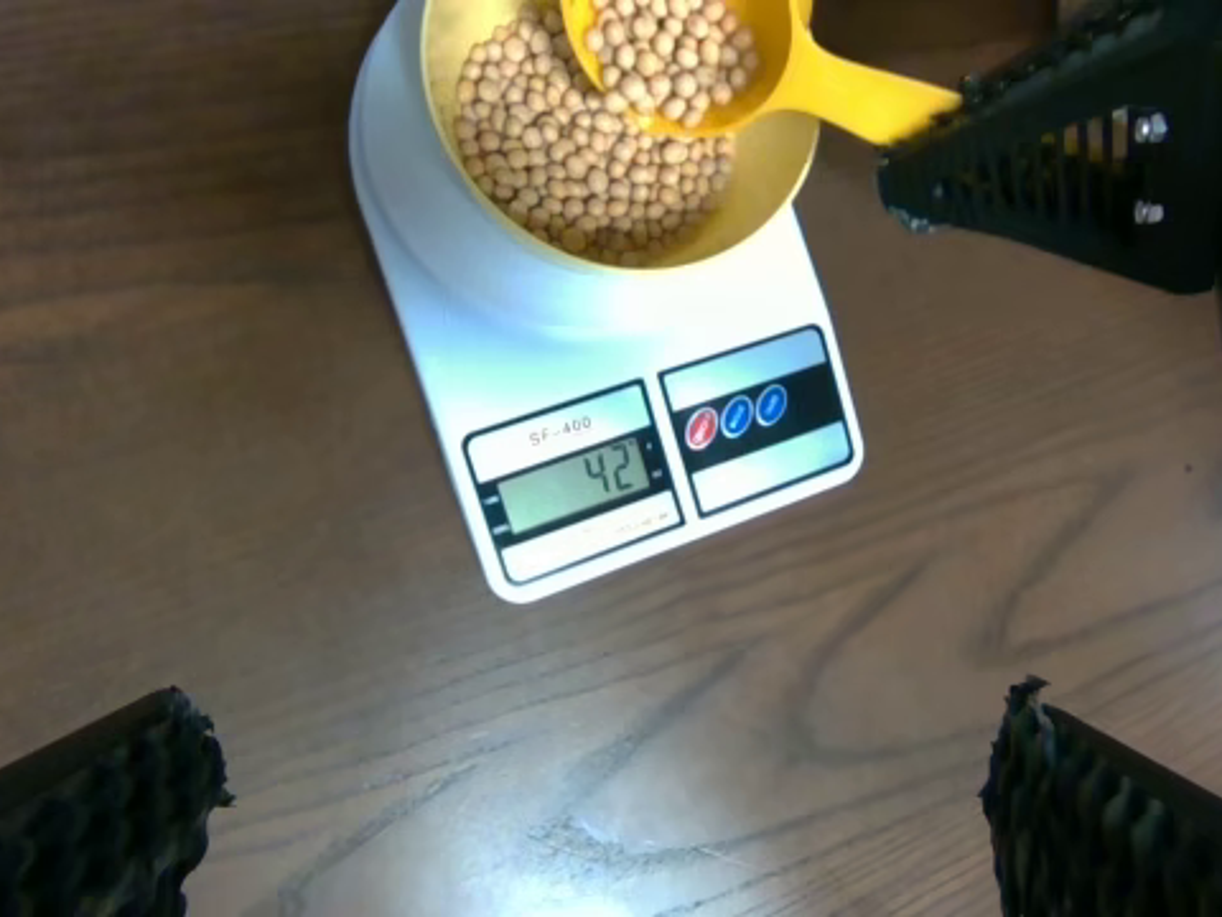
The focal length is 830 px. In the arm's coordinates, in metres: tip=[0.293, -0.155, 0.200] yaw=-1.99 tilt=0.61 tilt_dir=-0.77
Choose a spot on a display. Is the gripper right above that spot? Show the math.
Display: pixel (589, 480)
Where the gripper would land: (469, 616)
Error right in the picture ≈ 0.039 m
Error up in the picture ≈ 0.048 m
Picture right, in the arm's axes = (cos(yaw), sin(yaw)) = (cos(-1.99), sin(-1.99)) = (-0.407, -0.913)
Picture up, in the arm's axes = (-sin(yaw), cos(yaw)) = (0.913, -0.407)
Move = error right × picture right + error up × picture up = 0.039 × (-0.407, -0.913) + 0.048 × (0.913, -0.407) = (0.028, -0.055) m
Target = tip + move = (0.293, -0.155) + (0.028, -0.055) = (0.321, -0.210) m
Distance to move = √(0.028² + (-0.055)²) = 0.062 m
Lined up (within 0.02 m)? 0.062 ≥ 0.02, so no
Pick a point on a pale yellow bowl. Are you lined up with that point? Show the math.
Pale yellow bowl: pixel (775, 187)
Where the gripper would land: (469, 616)
Error right in the picture ≈ 0.083 m
Error up in the picture ≈ 0.136 m
Picture right, in the arm's axes = (cos(yaw), sin(yaw)) = (cos(-1.99), sin(-1.99)) = (-0.407, -0.913)
Picture up, in the arm's axes = (-sin(yaw), cos(yaw)) = (0.913, -0.407)
Move = error right × picture right + error up × picture up = 0.083 × (-0.407, -0.913) + 0.136 × (0.913, -0.407) = (0.090, -0.131) m
Target = tip + move = (0.293, -0.155) + (0.090, -0.131) = (0.383, -0.286) m
Distance to move = √(0.090² + (-0.131)²) = 0.159 m
Lined up (within 0.02 m)? 0.159 ≥ 0.02, so no
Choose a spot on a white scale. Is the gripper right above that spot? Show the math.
White scale: pixel (640, 398)
Where the gripper would land: (469, 616)
Error right in the picture ≈ 0.055 m
Error up in the picture ≈ 0.077 m
Picture right, in the arm's axes = (cos(yaw), sin(yaw)) = (cos(-1.99), sin(-1.99)) = (-0.407, -0.913)
Picture up, in the arm's axes = (-sin(yaw), cos(yaw)) = (0.913, -0.407)
Move = error right × picture right + error up × picture up = 0.055 × (-0.407, -0.913) + 0.077 × (0.913, -0.407) = (0.048, -0.082) m
Target = tip + move = (0.293, -0.155) + (0.048, -0.082) = (0.341, -0.237) m
Distance to move = √(0.048² + (-0.082)²) = 0.095 m
Lined up (within 0.02 m)? 0.095 ≥ 0.02, so no
